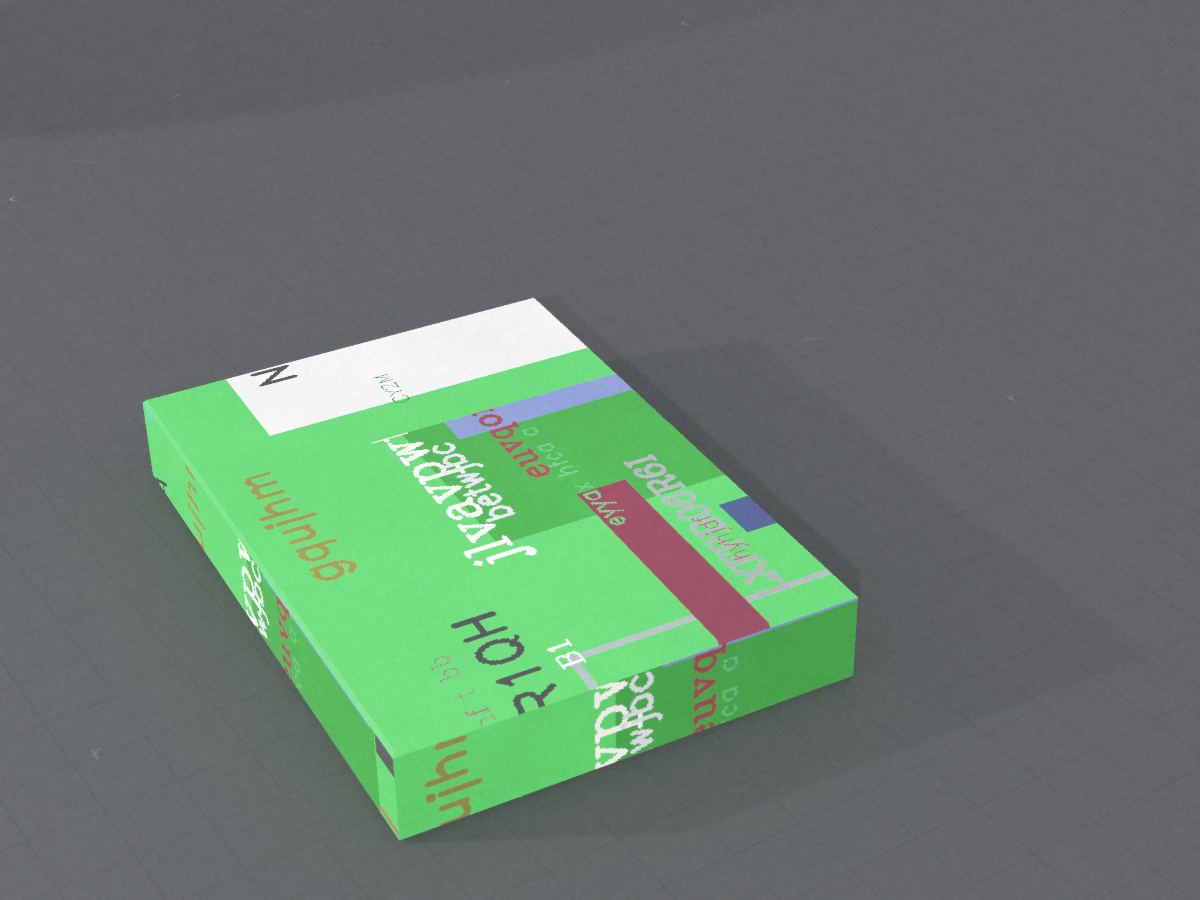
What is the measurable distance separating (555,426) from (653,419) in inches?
0.84

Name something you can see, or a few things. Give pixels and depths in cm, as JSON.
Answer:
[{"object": "box", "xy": [491, 559], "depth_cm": 43.3}]

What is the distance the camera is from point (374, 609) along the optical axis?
1.376 ft

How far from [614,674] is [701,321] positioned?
6.76 inches

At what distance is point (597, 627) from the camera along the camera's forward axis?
414 millimetres

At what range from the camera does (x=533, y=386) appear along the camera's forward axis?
0.49 metres

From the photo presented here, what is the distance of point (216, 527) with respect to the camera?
0.46m

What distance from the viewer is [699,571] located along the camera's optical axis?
0.43 m

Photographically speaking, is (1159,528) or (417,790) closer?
(417,790)

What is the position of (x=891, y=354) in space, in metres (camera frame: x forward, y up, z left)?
(0.540, 0.023, -0.072)

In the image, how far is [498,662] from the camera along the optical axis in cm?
40.5

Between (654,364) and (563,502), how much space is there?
0.314 ft

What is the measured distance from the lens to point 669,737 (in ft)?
1.36

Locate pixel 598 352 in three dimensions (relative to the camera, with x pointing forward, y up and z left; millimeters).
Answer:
(543, 24, 0)

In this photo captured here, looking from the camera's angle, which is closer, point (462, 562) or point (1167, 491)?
point (462, 562)

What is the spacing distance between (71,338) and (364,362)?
0.314 ft

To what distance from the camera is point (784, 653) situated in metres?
0.42

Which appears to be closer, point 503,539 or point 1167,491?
point 503,539
